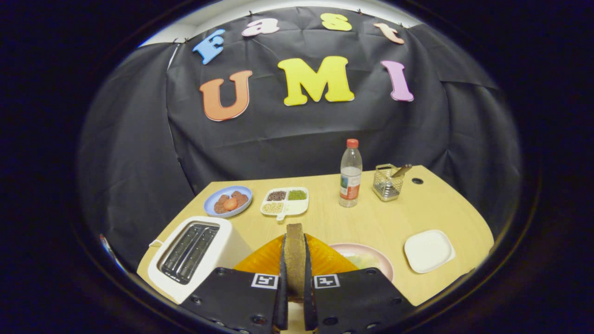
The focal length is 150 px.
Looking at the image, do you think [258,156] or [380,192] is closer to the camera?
[380,192]

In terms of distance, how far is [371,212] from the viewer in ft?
1.359

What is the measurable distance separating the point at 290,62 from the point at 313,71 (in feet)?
0.440

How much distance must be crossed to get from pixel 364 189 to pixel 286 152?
44.8 centimetres

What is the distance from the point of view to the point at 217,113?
0.670m

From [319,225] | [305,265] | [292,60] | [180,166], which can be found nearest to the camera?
[305,265]

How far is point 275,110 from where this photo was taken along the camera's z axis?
0.692 metres

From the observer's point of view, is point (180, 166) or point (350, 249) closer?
point (350, 249)

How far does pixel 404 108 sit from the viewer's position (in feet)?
2.028

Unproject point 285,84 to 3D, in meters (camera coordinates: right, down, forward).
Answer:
(-0.082, -0.500, 0.633)

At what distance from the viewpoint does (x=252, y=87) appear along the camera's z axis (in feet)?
2.075

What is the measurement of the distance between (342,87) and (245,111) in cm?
52.2

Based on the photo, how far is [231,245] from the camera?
0.178m

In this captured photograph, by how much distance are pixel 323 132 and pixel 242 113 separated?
44.4cm

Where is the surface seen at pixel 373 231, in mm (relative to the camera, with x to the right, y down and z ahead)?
(195, 188, 340)

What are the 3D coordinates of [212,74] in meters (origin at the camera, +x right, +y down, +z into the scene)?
(-0.518, -0.644, 0.560)

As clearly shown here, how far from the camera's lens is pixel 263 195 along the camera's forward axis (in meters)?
0.573

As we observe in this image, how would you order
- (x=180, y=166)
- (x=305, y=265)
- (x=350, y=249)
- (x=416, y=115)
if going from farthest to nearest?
1. (x=180, y=166)
2. (x=416, y=115)
3. (x=350, y=249)
4. (x=305, y=265)

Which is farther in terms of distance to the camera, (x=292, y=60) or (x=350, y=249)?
(x=292, y=60)

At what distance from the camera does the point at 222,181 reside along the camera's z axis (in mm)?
845

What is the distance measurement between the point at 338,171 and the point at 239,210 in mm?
568

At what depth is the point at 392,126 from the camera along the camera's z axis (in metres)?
0.686

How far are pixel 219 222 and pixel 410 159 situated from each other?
100.4 cm
